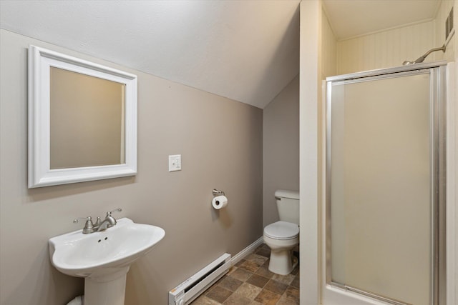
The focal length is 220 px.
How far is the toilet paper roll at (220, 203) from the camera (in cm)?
213.7
